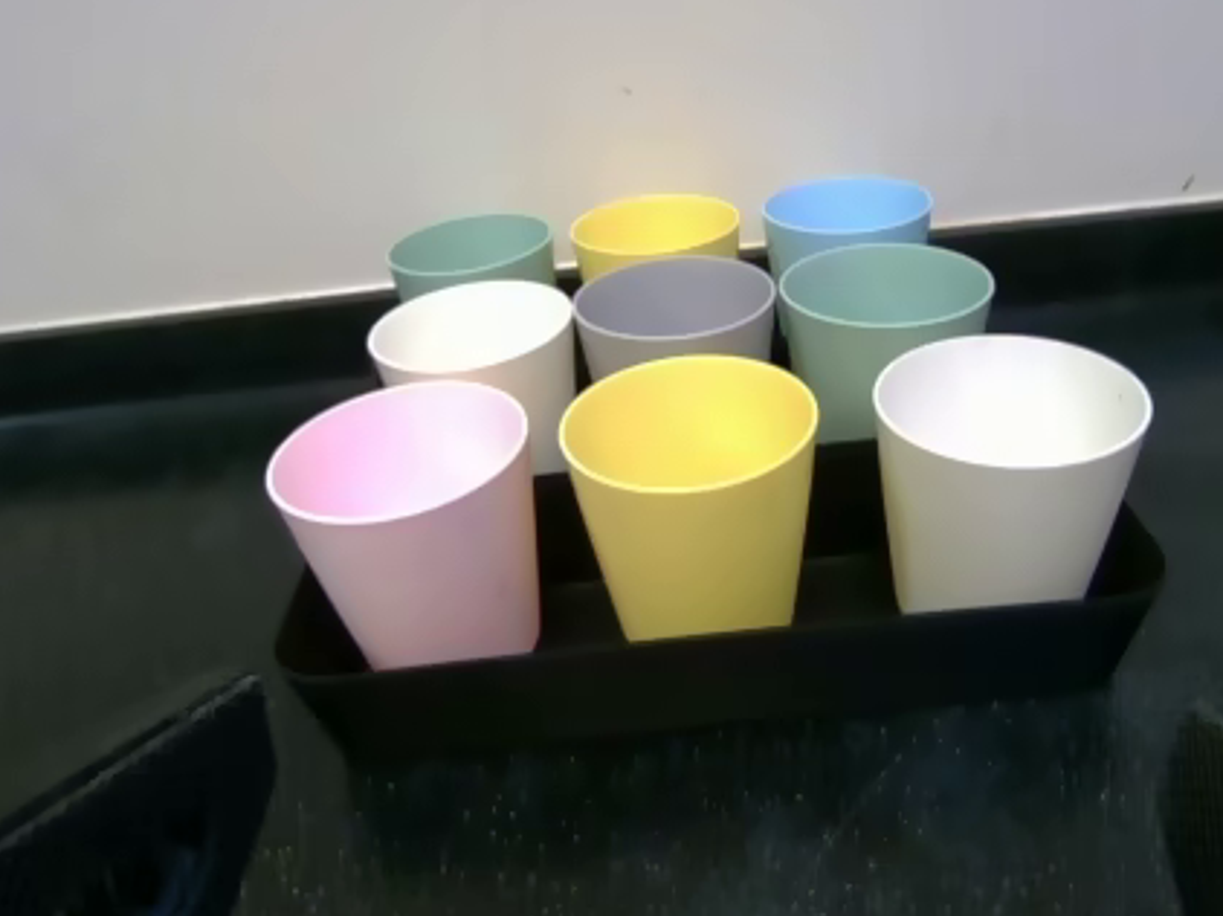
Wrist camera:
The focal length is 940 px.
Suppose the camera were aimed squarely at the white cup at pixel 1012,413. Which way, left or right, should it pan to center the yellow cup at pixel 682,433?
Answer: left
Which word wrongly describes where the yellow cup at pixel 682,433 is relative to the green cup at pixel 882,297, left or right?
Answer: right
